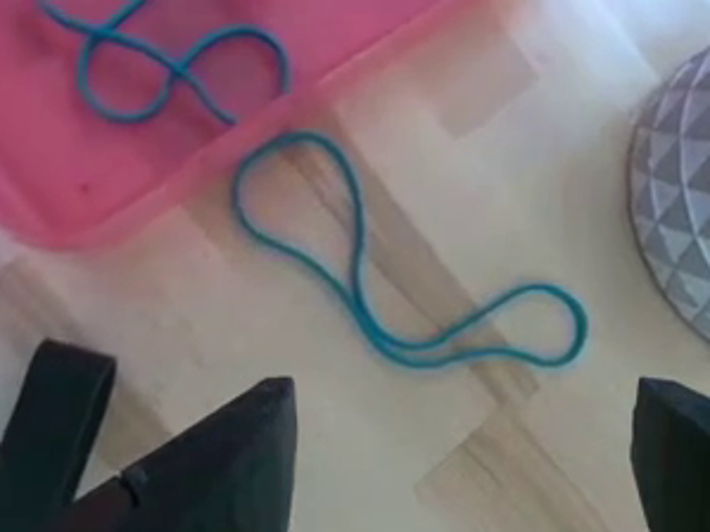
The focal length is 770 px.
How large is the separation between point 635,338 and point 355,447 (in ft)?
0.36

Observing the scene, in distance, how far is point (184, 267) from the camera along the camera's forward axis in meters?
0.24

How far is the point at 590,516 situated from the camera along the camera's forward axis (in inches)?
10.08

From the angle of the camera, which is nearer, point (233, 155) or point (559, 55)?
point (233, 155)

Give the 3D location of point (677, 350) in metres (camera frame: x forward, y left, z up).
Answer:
(0.276, -0.119, -0.031)

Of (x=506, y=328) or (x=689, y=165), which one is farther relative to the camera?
(x=506, y=328)

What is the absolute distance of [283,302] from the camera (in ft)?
0.80

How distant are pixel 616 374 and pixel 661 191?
6.6cm

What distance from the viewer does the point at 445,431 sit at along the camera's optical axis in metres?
0.25

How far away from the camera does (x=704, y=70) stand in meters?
0.25

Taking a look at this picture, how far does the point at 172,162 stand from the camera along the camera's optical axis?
24.4cm

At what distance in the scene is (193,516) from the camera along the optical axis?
2.66 inches

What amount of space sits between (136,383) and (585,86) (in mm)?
190

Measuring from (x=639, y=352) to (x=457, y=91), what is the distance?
11.4cm

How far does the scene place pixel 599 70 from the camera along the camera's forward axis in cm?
29.0

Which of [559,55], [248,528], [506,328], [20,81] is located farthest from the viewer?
[559,55]

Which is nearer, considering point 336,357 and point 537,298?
point 336,357

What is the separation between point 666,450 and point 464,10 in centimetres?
22.0

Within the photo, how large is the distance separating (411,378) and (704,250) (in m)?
0.10

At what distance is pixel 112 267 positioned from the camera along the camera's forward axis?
23.4cm

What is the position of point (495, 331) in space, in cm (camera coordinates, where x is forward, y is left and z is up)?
(26.0, -4.8, -2.2)

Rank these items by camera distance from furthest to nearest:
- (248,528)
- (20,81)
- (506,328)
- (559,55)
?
(559,55), (506,328), (20,81), (248,528)

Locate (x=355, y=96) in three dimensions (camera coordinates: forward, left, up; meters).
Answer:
(0.263, -0.001, 0.057)
